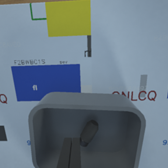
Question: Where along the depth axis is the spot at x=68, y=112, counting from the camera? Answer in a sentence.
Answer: I'd say 213 mm.

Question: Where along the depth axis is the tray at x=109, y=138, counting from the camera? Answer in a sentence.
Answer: I'd say 226 mm.

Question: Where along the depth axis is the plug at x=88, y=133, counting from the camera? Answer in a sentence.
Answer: I'd say 198 mm.

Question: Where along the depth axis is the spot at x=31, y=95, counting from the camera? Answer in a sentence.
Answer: I'd say 210 mm.

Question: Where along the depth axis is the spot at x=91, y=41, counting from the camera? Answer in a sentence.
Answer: I'd say 186 mm.

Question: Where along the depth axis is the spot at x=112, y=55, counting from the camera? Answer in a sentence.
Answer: I'd say 191 mm.

